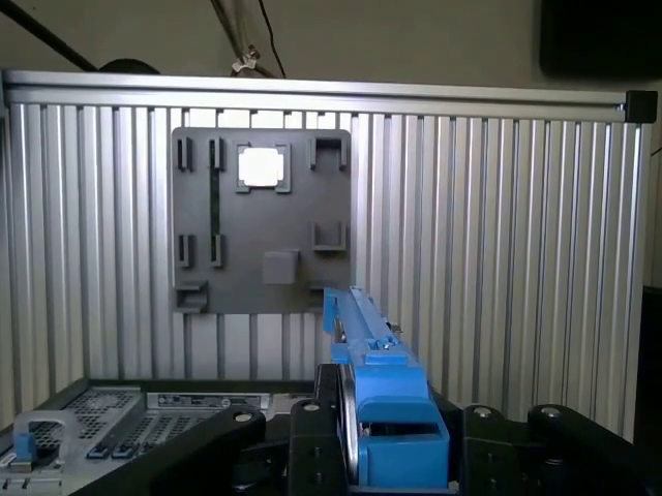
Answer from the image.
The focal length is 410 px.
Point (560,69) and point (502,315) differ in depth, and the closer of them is point (502,315).
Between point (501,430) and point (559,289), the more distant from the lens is point (559,289).
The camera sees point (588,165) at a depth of 20.3 inches.
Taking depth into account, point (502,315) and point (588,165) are 8.7 inches apart.
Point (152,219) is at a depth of 18.7 inches.
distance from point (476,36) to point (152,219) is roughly 50.2 inches
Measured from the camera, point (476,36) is 52.0 inches away.
